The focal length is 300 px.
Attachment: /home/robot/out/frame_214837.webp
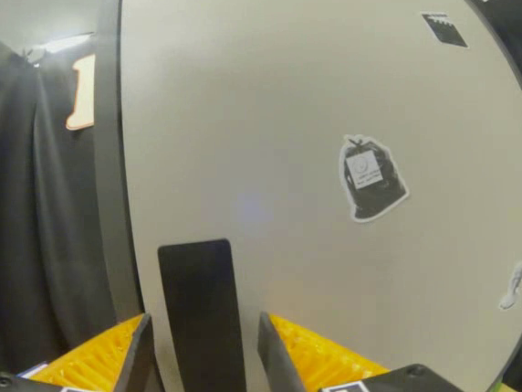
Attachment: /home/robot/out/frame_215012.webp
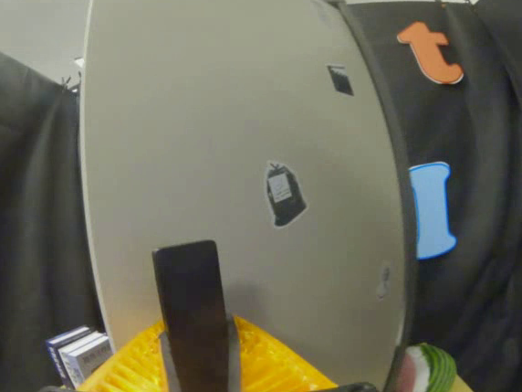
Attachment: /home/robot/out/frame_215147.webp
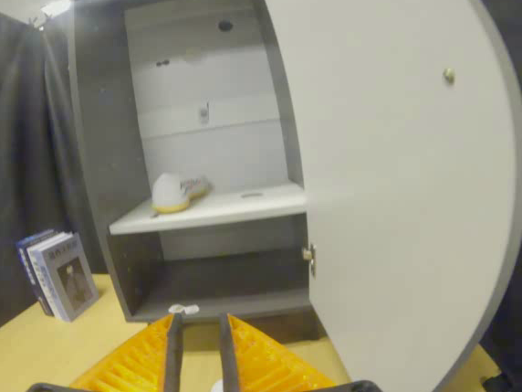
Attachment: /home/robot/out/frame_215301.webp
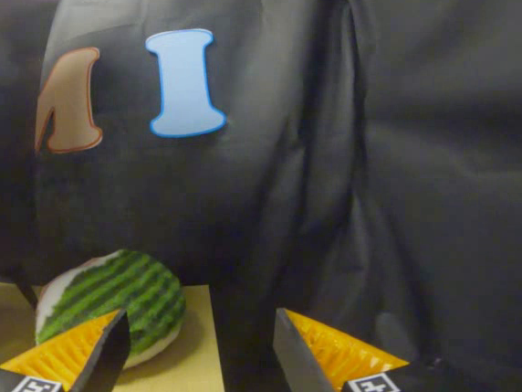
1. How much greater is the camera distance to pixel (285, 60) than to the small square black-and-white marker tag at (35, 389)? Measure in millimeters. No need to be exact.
~571 millimetres.
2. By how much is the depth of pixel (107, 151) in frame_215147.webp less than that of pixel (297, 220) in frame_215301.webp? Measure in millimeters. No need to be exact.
204 millimetres.
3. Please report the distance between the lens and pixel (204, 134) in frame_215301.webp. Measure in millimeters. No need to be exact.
~633 millimetres.
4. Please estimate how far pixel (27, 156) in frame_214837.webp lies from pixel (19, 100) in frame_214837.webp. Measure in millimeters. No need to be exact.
~205 millimetres.
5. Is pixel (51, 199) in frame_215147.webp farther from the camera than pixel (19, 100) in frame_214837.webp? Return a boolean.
True
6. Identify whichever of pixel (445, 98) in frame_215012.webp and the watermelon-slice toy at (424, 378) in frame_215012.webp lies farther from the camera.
Pixel (445, 98) in frame_215012.webp.
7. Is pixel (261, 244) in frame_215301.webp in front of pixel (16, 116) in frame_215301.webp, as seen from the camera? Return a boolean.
False
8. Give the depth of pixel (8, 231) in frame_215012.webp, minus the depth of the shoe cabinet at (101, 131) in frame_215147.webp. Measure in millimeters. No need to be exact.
149 millimetres.
